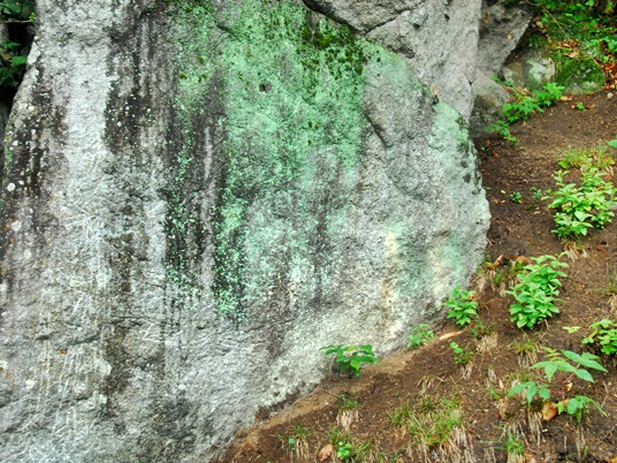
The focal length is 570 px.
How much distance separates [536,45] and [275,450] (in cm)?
637

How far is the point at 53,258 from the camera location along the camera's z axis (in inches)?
133

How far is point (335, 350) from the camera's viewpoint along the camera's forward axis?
412cm

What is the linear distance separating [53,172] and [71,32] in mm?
869

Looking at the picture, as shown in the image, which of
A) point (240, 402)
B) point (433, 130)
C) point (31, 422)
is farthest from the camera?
point (433, 130)

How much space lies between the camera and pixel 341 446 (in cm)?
381

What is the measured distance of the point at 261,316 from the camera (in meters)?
3.97

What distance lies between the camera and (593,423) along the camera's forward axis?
353 cm

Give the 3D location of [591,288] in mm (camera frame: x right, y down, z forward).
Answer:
(2183, 440, 4429)

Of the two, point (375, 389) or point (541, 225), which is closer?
point (375, 389)

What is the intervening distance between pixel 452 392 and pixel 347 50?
2.63 meters

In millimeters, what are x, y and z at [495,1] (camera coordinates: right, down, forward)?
(2413, -2964, 7369)

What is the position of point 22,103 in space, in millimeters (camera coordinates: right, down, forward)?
(-1706, -766, 3341)

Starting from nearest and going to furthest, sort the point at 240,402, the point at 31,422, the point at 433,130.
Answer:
1. the point at 31,422
2. the point at 240,402
3. the point at 433,130

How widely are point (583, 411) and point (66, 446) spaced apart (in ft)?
10.5

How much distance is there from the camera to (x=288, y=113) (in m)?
4.07

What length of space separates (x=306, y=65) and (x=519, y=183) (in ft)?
9.10

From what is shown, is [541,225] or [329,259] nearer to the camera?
[329,259]

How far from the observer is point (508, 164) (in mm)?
6092

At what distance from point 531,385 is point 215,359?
2022mm

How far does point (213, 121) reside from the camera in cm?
381

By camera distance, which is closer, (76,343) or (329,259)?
(76,343)

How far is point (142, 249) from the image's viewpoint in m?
3.61
